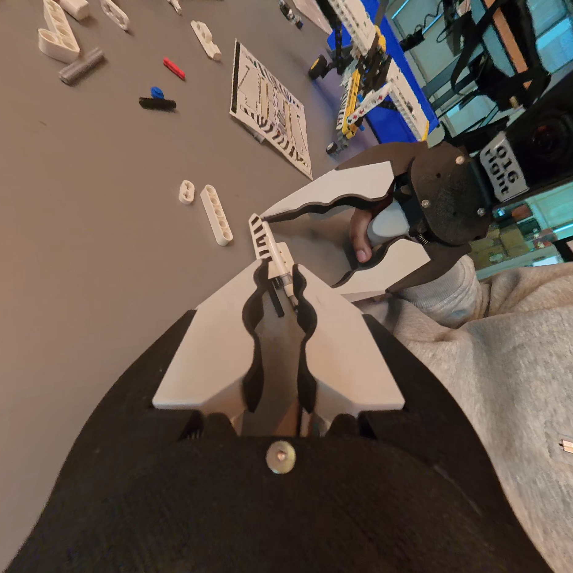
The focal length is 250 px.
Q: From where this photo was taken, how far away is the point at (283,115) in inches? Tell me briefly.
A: 11.1 inches, roughly.
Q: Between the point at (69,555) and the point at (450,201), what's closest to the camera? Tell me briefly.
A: Going with the point at (69,555).
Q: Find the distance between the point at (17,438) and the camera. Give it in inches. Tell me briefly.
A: Around 3.0 inches.
